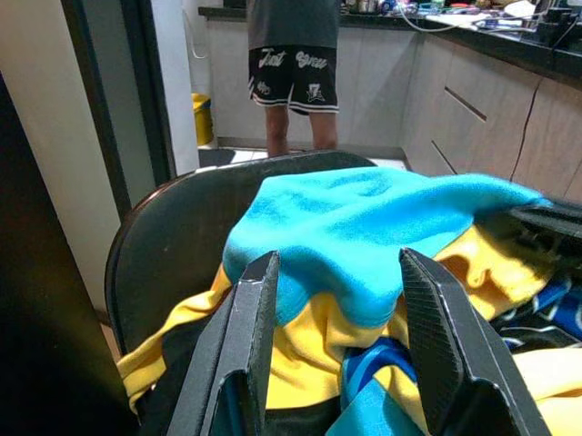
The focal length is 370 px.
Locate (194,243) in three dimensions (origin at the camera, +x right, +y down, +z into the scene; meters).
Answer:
(-0.111, 0.029, 0.410)

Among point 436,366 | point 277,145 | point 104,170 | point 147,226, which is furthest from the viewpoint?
point 277,145

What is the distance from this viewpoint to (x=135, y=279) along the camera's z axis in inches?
15.08

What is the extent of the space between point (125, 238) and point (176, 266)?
61 millimetres

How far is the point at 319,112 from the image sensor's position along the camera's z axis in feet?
3.682

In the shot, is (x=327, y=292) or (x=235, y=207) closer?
(x=327, y=292)

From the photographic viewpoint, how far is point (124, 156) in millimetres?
799

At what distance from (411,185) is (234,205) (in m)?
0.271

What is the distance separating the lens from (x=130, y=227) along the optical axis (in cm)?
37.8

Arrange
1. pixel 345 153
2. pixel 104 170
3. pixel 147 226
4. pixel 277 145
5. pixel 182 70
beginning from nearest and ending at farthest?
pixel 147 226, pixel 345 153, pixel 104 170, pixel 182 70, pixel 277 145

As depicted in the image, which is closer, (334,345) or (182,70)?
(334,345)

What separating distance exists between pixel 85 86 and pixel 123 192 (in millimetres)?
223

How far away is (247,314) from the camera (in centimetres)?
7.9

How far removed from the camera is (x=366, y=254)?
175 millimetres

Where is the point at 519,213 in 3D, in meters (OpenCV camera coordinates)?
(0.106, -0.002, 0.175)

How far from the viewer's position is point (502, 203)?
0.586ft

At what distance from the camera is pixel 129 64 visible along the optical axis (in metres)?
0.806

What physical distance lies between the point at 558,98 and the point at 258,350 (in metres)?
0.973

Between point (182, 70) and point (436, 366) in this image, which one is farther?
point (182, 70)

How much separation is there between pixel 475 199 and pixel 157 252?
0.317m

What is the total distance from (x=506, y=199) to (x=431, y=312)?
120mm

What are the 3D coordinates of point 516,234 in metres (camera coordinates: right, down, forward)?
(0.107, 0.008, 0.179)

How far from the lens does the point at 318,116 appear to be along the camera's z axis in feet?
3.704
